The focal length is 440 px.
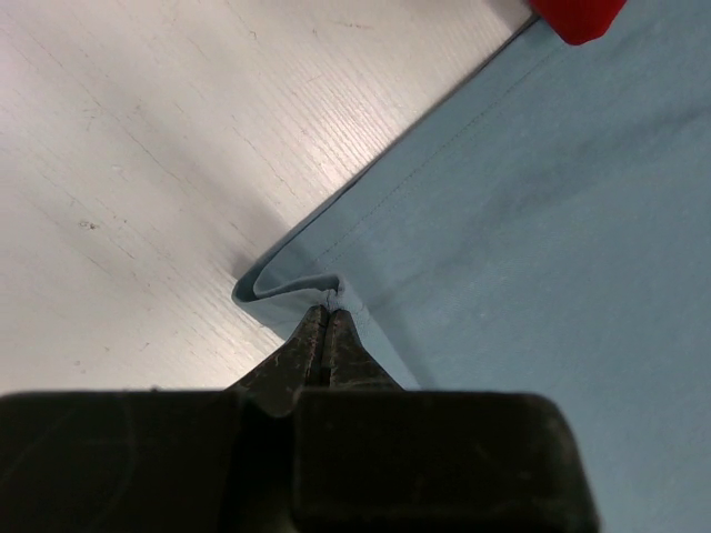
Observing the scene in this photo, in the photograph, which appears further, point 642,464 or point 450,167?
point 642,464

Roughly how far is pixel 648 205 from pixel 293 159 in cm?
20.9

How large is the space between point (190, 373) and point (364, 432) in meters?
0.215

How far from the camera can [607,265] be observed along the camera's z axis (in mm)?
264

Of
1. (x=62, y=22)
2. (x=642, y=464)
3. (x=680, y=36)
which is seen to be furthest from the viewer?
(x=642, y=464)

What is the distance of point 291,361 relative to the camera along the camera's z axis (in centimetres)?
9.6

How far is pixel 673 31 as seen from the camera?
21.7 centimetres

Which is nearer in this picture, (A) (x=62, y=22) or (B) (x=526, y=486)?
(B) (x=526, y=486)

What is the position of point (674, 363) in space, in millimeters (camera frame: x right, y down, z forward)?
(233, 66, 307)

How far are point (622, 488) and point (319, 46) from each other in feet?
1.292

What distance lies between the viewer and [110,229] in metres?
0.194

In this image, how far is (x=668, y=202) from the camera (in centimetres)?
25.6

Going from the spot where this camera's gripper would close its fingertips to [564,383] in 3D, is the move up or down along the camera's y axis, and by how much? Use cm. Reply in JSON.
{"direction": "down", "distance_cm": 5.9}

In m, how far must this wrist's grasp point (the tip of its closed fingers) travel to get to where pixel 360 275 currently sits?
0.082

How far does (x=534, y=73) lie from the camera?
210 mm

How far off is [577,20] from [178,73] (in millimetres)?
163

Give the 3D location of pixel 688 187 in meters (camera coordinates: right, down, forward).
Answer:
(0.202, -0.049, 0.255)

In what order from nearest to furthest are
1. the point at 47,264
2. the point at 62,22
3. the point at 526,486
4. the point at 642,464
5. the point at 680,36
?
the point at 526,486, the point at 62,22, the point at 47,264, the point at 680,36, the point at 642,464

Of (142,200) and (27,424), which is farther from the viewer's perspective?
(142,200)

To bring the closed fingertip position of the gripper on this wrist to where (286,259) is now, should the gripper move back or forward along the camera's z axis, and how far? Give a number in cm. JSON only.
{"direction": "forward", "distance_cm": 6.6}

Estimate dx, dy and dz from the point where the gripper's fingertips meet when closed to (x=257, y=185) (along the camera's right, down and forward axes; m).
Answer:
(-0.036, -0.056, 0.052)

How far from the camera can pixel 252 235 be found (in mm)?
209

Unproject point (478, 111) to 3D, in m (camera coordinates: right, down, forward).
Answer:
(0.064, -0.077, 0.210)

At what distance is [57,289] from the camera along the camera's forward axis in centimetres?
19.8

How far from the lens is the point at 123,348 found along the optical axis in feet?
0.704

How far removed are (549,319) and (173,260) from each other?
219 mm

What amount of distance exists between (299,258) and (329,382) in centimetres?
13.7
